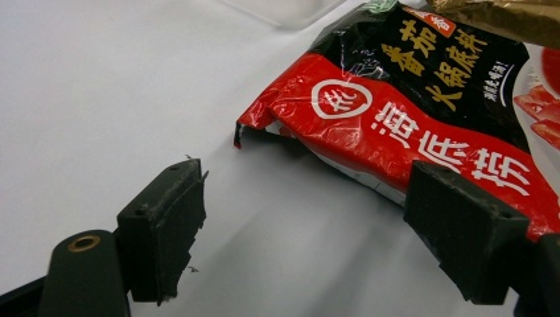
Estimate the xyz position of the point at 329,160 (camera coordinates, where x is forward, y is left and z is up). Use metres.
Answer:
(0.122, -0.021, -0.001)

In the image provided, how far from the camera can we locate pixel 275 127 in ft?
0.41

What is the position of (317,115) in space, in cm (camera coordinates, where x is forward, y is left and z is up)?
(12.0, -1.6, 1.8)

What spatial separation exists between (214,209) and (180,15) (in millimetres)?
173

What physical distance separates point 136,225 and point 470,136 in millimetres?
125

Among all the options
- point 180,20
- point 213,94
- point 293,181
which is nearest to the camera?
point 293,181

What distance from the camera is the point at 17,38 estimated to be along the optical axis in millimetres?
200

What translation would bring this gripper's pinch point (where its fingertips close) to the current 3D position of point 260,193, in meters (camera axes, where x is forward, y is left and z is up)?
(0.019, 0.018, -0.009)

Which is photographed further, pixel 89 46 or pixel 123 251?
pixel 89 46

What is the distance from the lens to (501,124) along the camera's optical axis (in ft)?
0.41

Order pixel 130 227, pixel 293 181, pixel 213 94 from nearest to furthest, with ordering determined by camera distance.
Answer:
1. pixel 130 227
2. pixel 293 181
3. pixel 213 94

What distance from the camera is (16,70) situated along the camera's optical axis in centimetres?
18.1

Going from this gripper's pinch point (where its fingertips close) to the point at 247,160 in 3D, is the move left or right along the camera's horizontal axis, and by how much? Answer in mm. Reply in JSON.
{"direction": "left", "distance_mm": 26}

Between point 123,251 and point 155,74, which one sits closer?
point 123,251

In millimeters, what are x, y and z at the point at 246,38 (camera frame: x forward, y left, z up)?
(206, 24, 86)

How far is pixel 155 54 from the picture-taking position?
0.632 ft

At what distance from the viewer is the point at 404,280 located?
111 mm

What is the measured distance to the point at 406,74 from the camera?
0.455 feet

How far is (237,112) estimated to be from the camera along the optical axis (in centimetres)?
16.3

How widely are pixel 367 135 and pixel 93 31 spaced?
0.702 feet

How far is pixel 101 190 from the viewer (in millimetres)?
131

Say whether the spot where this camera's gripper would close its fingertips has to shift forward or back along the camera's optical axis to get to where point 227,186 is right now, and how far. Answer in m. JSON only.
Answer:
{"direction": "forward", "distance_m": 0.021}

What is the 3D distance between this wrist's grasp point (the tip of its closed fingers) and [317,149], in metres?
0.01

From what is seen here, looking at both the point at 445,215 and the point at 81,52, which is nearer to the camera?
the point at 445,215

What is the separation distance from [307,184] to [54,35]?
0.21 meters

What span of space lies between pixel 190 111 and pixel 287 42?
0.293ft

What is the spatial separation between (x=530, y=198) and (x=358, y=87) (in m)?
0.07
